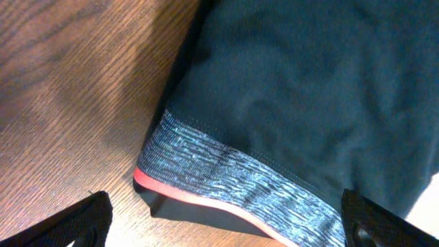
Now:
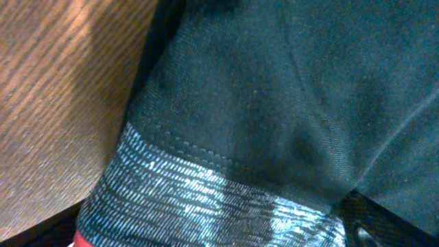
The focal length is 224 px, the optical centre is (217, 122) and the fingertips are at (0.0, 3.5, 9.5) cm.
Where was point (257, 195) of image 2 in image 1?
[232, 151]
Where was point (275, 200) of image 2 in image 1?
[245, 157]
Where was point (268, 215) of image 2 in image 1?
[241, 166]
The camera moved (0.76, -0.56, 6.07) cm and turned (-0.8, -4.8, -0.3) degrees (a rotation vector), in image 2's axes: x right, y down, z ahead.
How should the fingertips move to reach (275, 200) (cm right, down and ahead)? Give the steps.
Match in image 1: (245, 157)
Lens distortion: small
Corrected for the turn = (245, 157) rotated by (0.8, 4.8, 0.3) degrees = (264, 154)
Shift in y = 154 - 200 = -46 px
Pixels from centre = 154 - 122 = 32 px
Depth = (focal length * move down - pixels from centre * move ahead) / shift = (224 * (-0.56) - 32 * 6.07) / (-46) = (-125.44 - 194.24) / (-46) = -319.68 / (-46) = 6.9 cm
Right of the camera = (x - centre x) * depth / focal length = (275 - 217) * 6.9 / 224 = 1.8 cm
Down from the camera = (y - centre y) * depth / focal length = (200 - 122) * 6.9 / 224 = 2.4 cm
Offset = (right, down, depth) - fingertips = (1.8, 2.4, 6.9) - (0.0, 3.5, 9.5) = (1.8, -1.1, -2.6) cm
Between the fingers? no
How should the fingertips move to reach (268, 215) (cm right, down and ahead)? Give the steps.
Match in image 1: (241, 166)
Lens distortion: small
Corrected for the turn = (241, 166) rotated by (0.8, 4.8, 0.3) degrees = (260, 163)
Shift in y = 163 - 215 = -52 px
Pixels from centre = 163 - 122 = 41 px
Depth = (focal length * move down - pixels from centre * move ahead) / shift = (224 * (-0.56) - 41 * 6.07) / (-52) = (-125.44 - 248.87) / (-52) = -374.31 / (-52) = 7.2 cm
Right of the camera = (x - centre x) * depth / focal length = (268 - 217) * 7.2 / 224 = 1.6 cm
Down from the camera = (y - centre y) * depth / focal length = (215 - 122) * 7.2 / 224 = 3.0 cm
Offset = (right, down, depth) - fingertips = (1.6, 3.0, 7.2) - (0.0, 3.5, 9.5) = (1.6, -0.5, -2.3) cm
Between the fingers? maybe
